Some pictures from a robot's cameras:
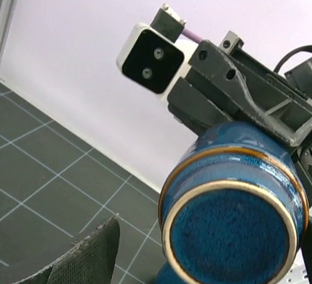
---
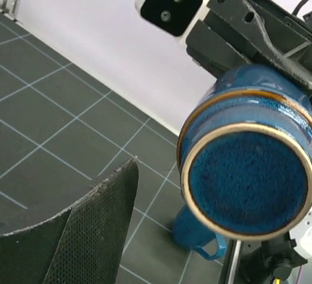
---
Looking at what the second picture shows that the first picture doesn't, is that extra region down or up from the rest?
down
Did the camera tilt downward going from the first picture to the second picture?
yes
